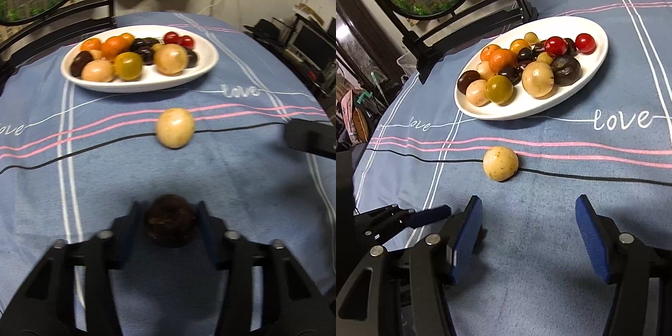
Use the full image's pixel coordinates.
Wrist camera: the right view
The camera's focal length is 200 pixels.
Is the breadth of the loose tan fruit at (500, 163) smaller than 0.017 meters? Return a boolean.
False
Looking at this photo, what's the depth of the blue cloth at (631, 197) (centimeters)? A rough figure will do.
Approx. 16 centimeters
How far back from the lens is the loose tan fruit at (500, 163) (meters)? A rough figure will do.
Approx. 0.20 meters
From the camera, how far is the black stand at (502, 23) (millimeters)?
Approx. 417 millimeters
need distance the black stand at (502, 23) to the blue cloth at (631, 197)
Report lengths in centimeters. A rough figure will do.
Approx. 46 centimeters
